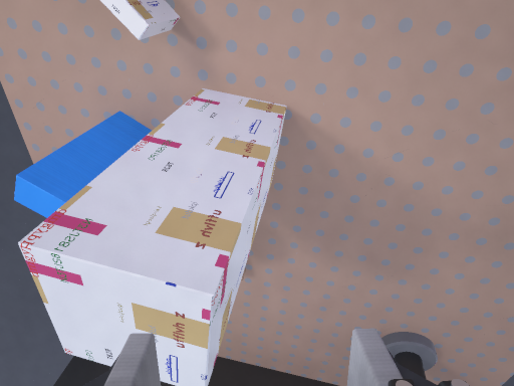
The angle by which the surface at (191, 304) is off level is 0 degrees.
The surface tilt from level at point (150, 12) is 90 degrees.
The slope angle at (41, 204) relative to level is 0 degrees.
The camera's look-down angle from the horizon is 54 degrees.
